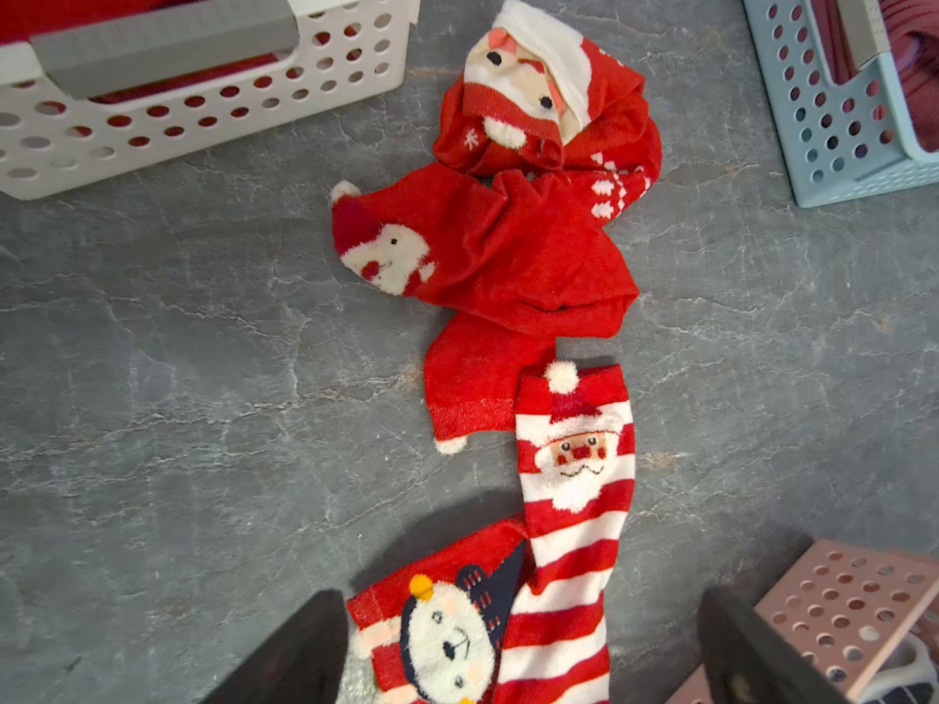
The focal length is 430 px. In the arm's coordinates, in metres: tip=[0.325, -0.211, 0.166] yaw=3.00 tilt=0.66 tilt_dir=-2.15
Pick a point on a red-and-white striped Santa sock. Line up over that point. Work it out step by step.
Red-and-white striped Santa sock: pixel (573, 406)
Going straight down, the gripper lands at: (428, 502)
Offset right in the picture ≈ 0.084 m
Offset up in the picture ≈ 0.050 m
Picture right, in the arm's axes = (cos(yaw), sin(yaw)) = (cos(3.00), sin(3.00)) = (-0.990, 0.141)
Picture up, in the arm's axes = (-sin(yaw), cos(yaw)) = (-0.141, -0.990)
Move = offset right * picture right + offset up * picture up = 0.084 * (-0.990, 0.141) + 0.050 * (-0.141, -0.990) = (-0.090, -0.038) m
Goal = tip + move = (0.325, -0.211) + (-0.090, -0.038) = (0.235, -0.249) m
Distance to move = sqrt((-0.090)^2 + (-0.038)^2) = 0.098 m
Lined up before the move (within 0.02 m)? 0.098 >= 0.02, so no
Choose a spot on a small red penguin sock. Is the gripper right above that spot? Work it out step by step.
Small red penguin sock: pixel (430, 617)
Going straight down, the gripper lands at: (428, 502)
Offset right in the picture ≈ 0.000 m
Offset up in the picture ≈ -0.050 m
Picture right, in the arm's axes = (cos(yaw), sin(yaw)) = (cos(3.00), sin(3.00)) = (-0.990, 0.141)
Picture up, in the arm's axes = (-sin(yaw), cos(yaw)) = (-0.141, -0.990)
Move = offset right * picture right + offset up * picture up = 0.000 * (-0.990, 0.141) + (-0.050) * (-0.141, -0.990) = (0.007, 0.050) m
Goal = tip + move = (0.325, -0.211) + (0.007, 0.050) = (0.332, -0.161) m
Distance to move = sqrt(0.007^2 + 0.050^2) = 0.050 m
Lined up (within 0.02 m)? 0.050 >= 0.02, so no
